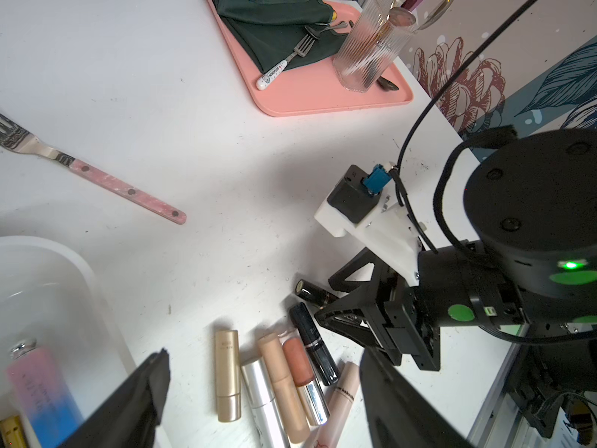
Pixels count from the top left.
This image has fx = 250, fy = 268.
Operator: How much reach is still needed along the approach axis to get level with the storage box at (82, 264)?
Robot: About 7.2 cm along the axis.
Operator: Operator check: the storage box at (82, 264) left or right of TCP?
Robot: Left.
